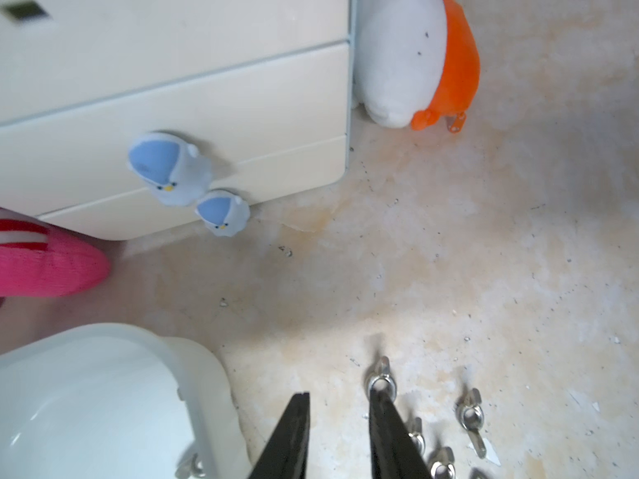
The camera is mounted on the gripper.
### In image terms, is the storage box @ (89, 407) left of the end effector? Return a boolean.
true

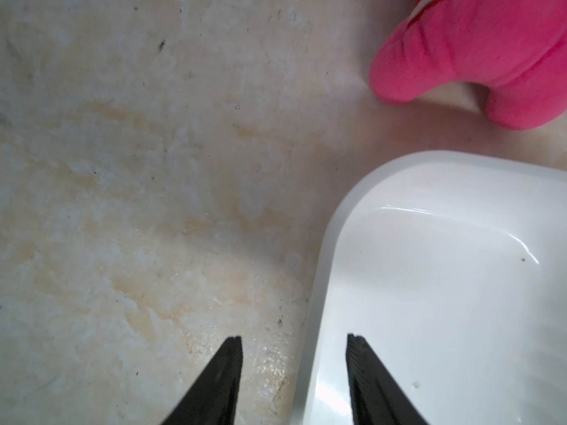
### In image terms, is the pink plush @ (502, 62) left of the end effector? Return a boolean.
false

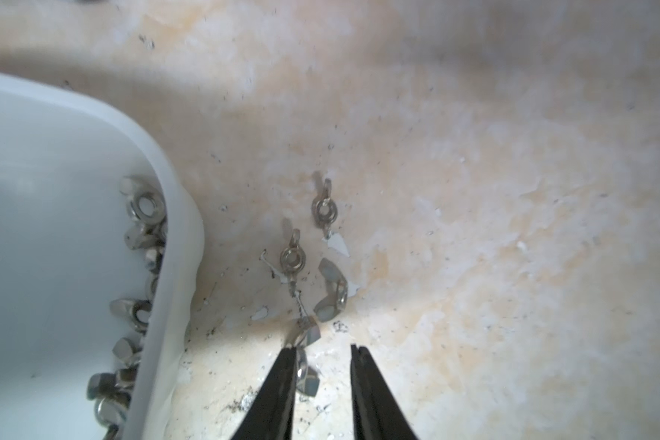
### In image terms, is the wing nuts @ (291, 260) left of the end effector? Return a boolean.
true

